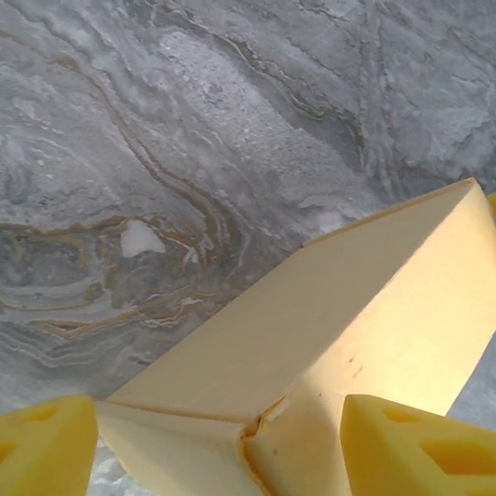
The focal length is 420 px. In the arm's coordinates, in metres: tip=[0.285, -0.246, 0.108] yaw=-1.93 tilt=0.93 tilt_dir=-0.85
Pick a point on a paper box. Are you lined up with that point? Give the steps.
Paper box: at (387, 307)
Spot straight below the gripper: (218, 418)
Error right in the picture ≈ 0.050 m
Error up in the picture ≈ 0.028 m
Picture right, in the arm's axes = (cos(yaw), sin(yaw)) = (cos(-1.93), sin(-1.93)) = (-0.352, -0.936)
Picture up, in the arm's axes = (-sin(yaw), cos(yaw)) = (0.936, -0.352)
Move = error right × picture right + error up × picture up = 0.050 × (-0.352, -0.936) + 0.028 × (0.936, -0.352) = (0.009, -0.057) m
Goal = tip + move = (0.285, -0.246) + (0.009, -0.057) = (0.294, -0.303) m
Length of the move = √(0.009² + (-0.057)²) = 0.058 m
Lined up (within 0.02 m)? 0.058 ≥ 0.02, so no
